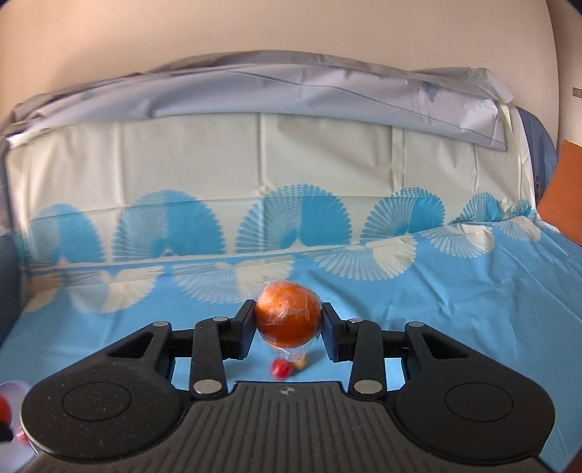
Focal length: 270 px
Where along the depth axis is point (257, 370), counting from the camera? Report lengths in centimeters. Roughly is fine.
36
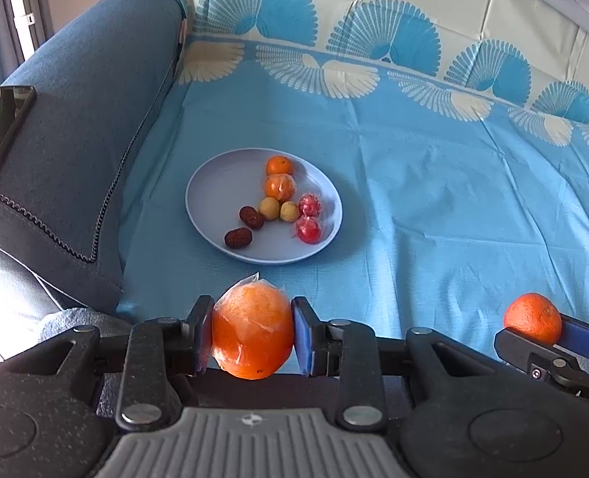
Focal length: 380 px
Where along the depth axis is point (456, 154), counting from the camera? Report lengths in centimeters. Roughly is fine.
65
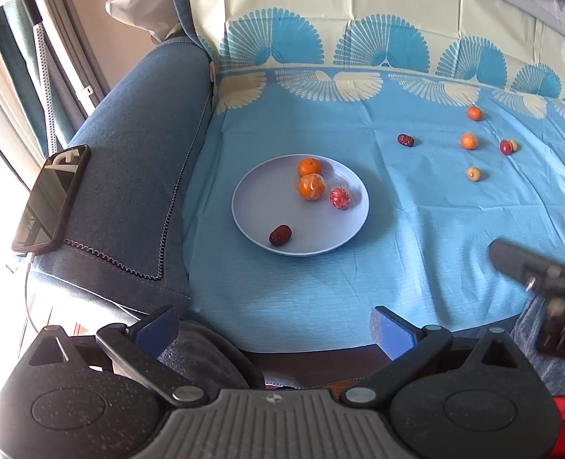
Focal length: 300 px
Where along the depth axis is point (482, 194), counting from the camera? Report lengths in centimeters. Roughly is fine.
43
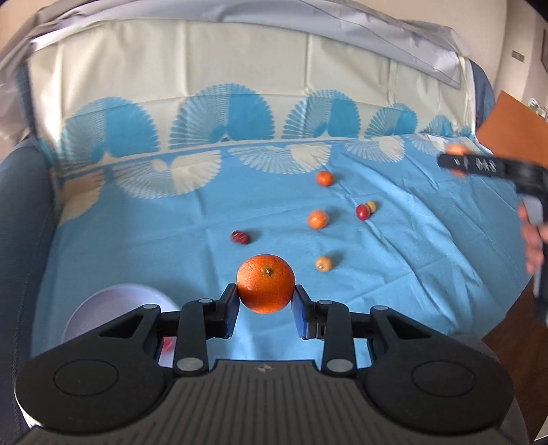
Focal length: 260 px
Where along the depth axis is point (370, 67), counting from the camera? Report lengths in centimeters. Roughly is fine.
64
